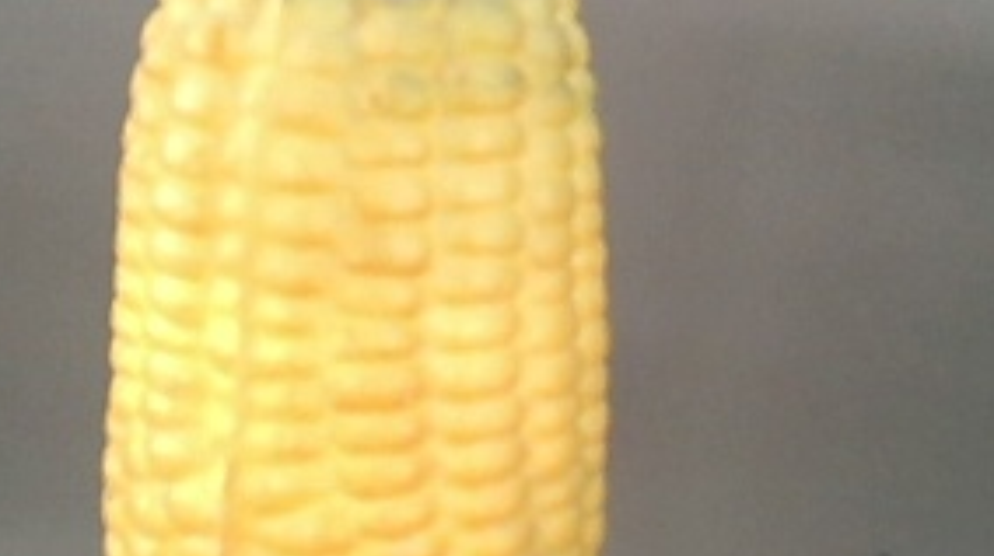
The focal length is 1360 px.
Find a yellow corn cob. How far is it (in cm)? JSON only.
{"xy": [358, 253], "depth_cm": 10.7}
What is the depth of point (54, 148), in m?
0.350
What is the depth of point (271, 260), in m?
0.107
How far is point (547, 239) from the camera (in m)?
0.112
